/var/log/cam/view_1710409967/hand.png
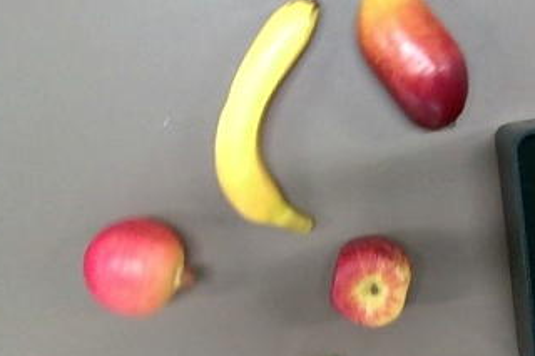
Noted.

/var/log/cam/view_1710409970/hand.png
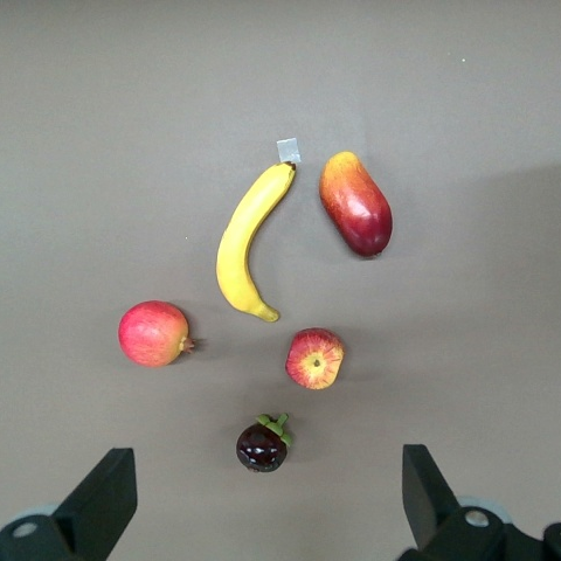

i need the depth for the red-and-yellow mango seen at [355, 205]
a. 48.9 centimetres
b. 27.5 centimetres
a. 48.9 centimetres

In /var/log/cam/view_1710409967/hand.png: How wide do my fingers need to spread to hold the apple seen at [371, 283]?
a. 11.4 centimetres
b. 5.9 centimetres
b. 5.9 centimetres

